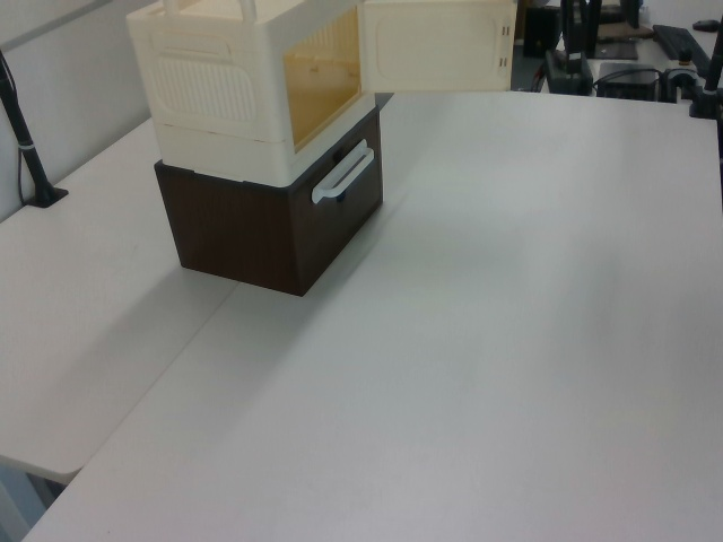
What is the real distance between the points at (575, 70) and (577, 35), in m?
0.071
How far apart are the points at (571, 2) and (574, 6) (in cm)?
0.7
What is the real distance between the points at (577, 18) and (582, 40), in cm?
3.9
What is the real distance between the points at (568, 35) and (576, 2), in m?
0.044
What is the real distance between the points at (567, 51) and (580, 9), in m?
0.075
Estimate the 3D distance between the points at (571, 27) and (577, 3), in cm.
3.6
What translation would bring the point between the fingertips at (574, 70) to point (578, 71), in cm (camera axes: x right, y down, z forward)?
0.4, 0.5, -1.0
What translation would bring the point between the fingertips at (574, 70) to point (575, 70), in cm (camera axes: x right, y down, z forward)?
-0.3, 0.4, -1.5
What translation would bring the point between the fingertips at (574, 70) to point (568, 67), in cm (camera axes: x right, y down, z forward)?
-1.2, -0.2, -1.1
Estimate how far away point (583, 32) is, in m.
0.979
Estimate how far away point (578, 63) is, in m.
1.039
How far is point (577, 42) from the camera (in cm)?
100.7
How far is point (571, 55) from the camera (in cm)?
103.4
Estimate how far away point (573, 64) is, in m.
1.043
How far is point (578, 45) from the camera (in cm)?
100.8
